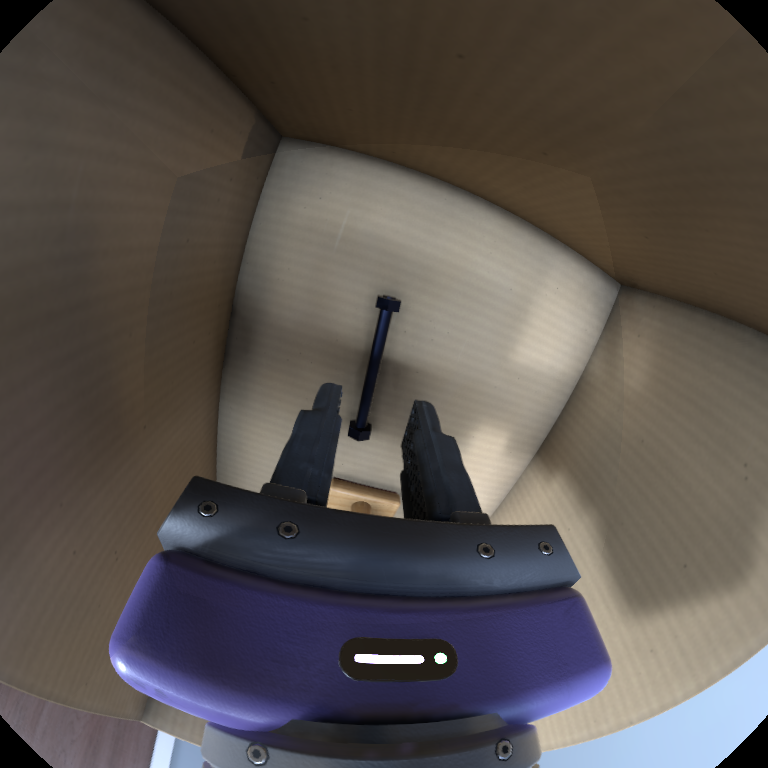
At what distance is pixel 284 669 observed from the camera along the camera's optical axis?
0.094ft

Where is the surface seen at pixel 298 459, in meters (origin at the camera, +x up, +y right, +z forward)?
(-0.023, -0.026, 0.089)

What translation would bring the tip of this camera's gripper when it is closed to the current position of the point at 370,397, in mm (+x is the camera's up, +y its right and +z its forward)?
(7, -4, 53)

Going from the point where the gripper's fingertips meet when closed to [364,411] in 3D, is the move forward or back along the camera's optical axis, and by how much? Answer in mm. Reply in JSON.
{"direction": "forward", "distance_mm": 56}

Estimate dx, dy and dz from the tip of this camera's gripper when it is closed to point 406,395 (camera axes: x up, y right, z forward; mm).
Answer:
(8, 22, 68)

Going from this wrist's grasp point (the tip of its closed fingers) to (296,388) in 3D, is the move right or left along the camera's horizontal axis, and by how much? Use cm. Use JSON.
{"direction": "left", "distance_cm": 5.9}

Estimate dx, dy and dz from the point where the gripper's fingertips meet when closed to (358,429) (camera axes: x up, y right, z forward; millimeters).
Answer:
(-16, -13, 60)

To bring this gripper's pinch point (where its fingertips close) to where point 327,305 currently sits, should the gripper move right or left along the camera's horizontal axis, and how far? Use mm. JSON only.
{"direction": "left", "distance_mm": 32}

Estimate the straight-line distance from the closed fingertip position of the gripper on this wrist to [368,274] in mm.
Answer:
92

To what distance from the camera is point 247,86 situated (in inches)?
3.00

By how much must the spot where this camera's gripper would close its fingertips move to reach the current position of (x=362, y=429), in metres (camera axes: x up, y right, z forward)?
(-0.016, -0.010, 0.061)

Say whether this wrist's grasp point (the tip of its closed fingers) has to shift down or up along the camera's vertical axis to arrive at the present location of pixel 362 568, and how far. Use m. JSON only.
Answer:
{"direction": "down", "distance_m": 0.019}

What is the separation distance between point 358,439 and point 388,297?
3.90 inches

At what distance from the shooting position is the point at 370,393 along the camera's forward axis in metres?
0.20

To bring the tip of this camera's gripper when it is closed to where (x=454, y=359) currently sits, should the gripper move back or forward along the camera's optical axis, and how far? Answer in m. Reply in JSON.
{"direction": "forward", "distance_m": 0.058}

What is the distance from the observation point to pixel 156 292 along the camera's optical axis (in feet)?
0.33

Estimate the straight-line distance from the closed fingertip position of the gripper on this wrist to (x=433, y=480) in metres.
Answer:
0.06

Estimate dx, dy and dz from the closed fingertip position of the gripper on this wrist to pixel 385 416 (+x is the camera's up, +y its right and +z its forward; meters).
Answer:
(-0.008, 0.006, 0.075)

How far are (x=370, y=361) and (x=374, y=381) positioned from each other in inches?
0.55
